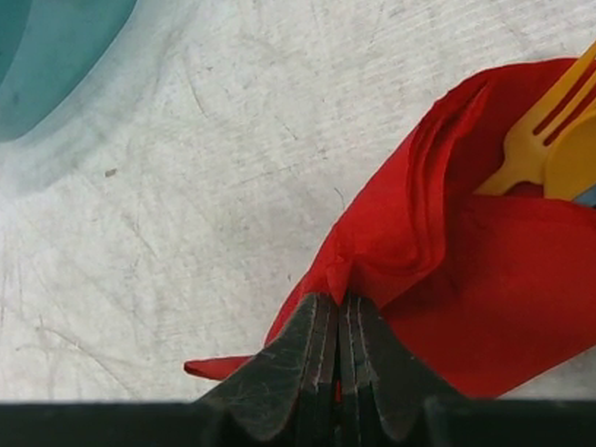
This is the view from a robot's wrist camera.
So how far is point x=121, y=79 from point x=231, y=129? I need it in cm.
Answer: 9.3 centimeters
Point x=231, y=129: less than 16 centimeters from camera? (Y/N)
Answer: N
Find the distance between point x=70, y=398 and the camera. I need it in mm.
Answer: 350 millimeters
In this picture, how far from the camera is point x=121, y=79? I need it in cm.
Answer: 32.1 centimeters
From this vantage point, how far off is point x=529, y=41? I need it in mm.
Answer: 179 millimeters
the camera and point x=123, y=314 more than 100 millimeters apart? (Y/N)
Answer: Y
